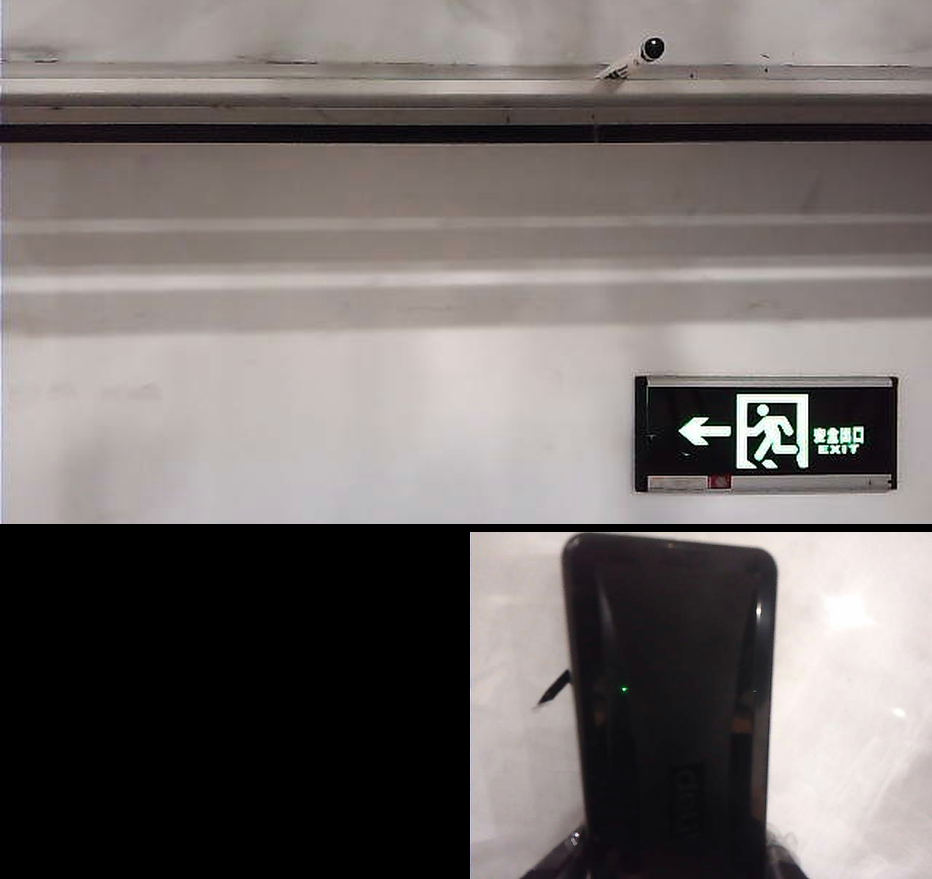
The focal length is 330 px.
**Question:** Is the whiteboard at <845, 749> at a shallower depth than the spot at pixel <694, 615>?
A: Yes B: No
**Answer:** B

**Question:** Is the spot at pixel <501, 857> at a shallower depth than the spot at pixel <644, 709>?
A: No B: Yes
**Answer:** A

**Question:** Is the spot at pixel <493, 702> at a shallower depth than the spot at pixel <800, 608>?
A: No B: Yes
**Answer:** B

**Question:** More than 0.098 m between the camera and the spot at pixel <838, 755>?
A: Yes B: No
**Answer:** A

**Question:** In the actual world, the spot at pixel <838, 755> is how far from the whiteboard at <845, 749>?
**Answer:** 0.004 m

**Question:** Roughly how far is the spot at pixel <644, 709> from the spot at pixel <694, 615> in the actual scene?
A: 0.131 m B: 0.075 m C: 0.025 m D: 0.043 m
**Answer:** C

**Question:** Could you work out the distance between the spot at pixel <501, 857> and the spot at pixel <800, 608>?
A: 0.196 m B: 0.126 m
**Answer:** B

